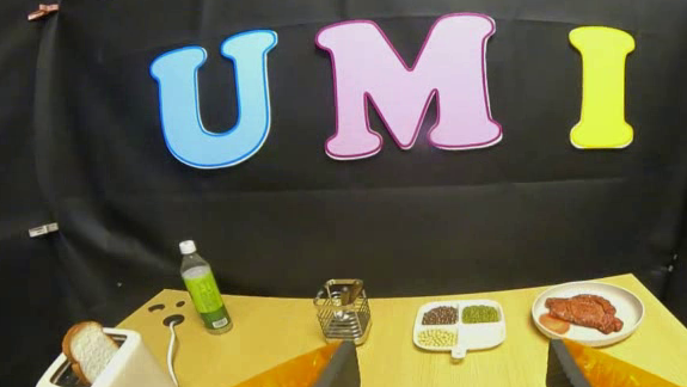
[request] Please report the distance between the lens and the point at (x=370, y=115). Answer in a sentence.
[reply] Measured from the camera, the point at (x=370, y=115) is 76.8 cm away.
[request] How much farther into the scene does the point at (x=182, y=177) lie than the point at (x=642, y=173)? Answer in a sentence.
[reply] The depth of the point at (x=182, y=177) exceeds that of the point at (x=642, y=173) by 19.8 cm.
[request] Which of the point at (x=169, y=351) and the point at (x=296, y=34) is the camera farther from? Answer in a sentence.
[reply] As for the point at (x=169, y=351) and the point at (x=296, y=34), the farther away is the point at (x=296, y=34).
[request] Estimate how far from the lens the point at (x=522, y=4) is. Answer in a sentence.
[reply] The camera sees the point at (x=522, y=4) at a depth of 65.7 cm.
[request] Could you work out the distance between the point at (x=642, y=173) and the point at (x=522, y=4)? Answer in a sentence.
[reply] The straight-line distance between the point at (x=642, y=173) and the point at (x=522, y=4) is 51.8 cm.
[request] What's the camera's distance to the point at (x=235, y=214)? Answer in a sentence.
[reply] The estimated depth of the point at (x=235, y=214) from the camera is 88.2 cm.
